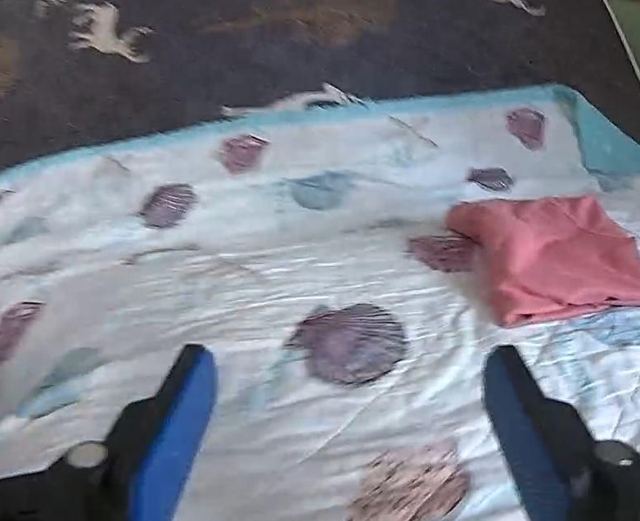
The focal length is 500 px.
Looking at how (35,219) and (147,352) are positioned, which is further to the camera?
(35,219)

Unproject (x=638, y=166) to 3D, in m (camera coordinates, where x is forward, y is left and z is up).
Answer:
(0.858, -0.646, 0.182)

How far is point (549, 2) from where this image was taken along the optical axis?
1.027 metres

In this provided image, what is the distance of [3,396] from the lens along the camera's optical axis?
479 millimetres

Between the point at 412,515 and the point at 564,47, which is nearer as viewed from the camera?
the point at 412,515

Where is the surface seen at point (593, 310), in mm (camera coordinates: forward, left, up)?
(442, -269, -53)

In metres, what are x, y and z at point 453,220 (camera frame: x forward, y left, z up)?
(0.611, -0.167, 0.049)

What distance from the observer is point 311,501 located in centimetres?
30.5

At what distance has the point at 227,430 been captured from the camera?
37.1 centimetres

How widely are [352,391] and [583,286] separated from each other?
0.812ft

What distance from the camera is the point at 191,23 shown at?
1056mm

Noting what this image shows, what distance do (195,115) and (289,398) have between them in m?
0.728

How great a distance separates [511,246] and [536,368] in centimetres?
13.9

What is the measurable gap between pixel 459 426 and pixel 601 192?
65.6cm

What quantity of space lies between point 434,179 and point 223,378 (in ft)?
1.805

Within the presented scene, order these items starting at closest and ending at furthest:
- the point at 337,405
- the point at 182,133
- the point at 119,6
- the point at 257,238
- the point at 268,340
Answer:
the point at 337,405
the point at 268,340
the point at 257,238
the point at 182,133
the point at 119,6

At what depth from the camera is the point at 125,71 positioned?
1.027 metres

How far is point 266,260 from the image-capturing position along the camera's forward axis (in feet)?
1.948

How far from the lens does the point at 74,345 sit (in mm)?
499

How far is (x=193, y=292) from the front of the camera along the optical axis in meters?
0.545

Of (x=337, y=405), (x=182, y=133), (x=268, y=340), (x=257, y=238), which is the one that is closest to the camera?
(x=337, y=405)

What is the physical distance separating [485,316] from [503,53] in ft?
2.555
